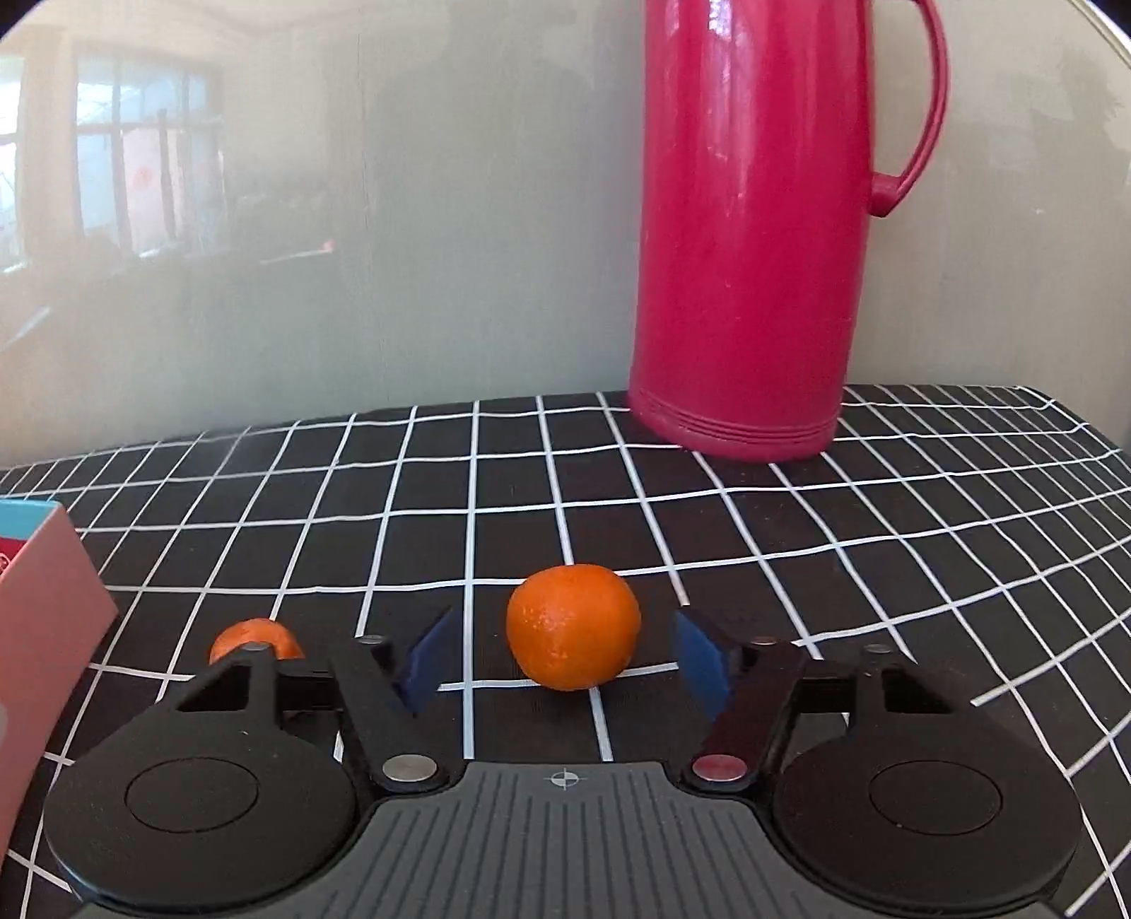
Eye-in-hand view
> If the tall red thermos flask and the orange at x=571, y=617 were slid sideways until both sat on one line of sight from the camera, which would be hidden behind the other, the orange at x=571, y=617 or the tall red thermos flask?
The tall red thermos flask.
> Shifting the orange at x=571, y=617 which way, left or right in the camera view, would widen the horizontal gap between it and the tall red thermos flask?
Left.
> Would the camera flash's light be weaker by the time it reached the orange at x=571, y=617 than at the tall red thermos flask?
No.
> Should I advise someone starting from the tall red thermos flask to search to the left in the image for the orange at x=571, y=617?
Yes.
